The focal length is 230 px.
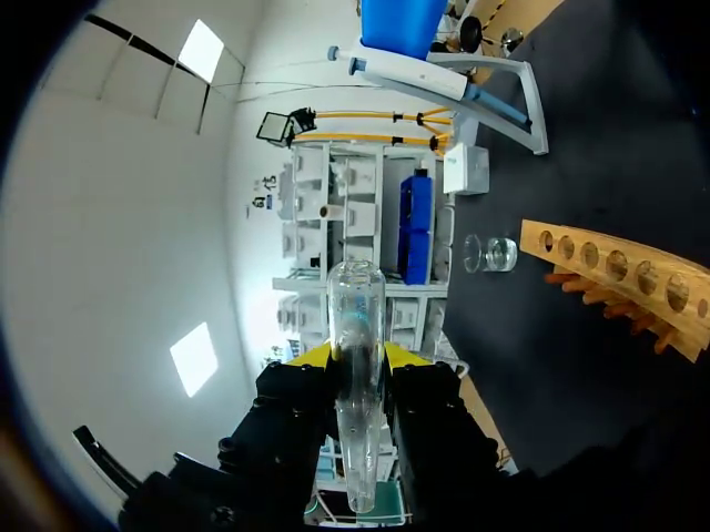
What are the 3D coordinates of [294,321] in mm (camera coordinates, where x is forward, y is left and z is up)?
(2040, 598, -571)

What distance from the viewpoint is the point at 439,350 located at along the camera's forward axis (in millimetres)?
1930

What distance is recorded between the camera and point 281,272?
2.446 m

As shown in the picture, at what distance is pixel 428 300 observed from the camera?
214.4 cm

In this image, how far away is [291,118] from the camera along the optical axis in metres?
1.610

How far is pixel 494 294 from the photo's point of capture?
1.350 feet

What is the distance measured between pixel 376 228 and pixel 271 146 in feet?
4.948

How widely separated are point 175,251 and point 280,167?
133.7 cm

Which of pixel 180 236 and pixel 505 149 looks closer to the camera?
pixel 505 149

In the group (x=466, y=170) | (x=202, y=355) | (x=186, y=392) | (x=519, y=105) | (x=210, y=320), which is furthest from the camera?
(x=210, y=320)

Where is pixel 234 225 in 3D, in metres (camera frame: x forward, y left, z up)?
(2.360, 1.410, 0.385)

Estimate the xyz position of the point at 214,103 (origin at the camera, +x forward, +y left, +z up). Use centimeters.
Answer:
(168.7, 151.6, 163.2)

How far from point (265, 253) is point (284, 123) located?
1404mm

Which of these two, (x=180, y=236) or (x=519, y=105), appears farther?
(x=180, y=236)

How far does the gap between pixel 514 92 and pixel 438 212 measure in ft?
5.939

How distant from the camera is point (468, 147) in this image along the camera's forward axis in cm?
40.9

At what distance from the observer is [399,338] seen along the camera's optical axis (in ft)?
6.624

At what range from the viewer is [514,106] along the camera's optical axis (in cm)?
28.0

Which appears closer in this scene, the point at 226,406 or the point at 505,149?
the point at 505,149

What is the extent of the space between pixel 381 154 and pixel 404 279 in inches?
41.05

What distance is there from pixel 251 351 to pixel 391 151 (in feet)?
9.546

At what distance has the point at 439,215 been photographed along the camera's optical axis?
2.009 m

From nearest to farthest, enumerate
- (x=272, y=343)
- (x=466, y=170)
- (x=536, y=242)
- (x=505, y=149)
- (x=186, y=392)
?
(x=536, y=242) → (x=505, y=149) → (x=466, y=170) → (x=186, y=392) → (x=272, y=343)
